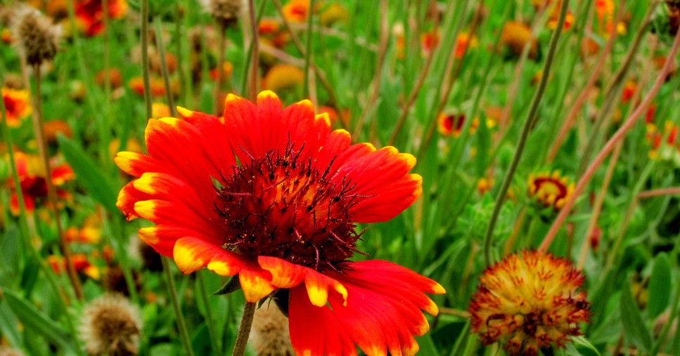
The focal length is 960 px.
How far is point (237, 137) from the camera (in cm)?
29.4
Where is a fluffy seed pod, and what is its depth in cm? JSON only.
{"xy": [35, 35], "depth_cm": 39.0}
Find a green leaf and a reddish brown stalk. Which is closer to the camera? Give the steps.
Green leaf: at (88, 174), depth ≈ 33.8 cm
Reddish brown stalk: at (50, 184), depth ≈ 38.6 cm
Compare the depths: 33.8 < 38.6
Closer to the camera: green leaf
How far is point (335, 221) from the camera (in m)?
0.283
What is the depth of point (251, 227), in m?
0.275
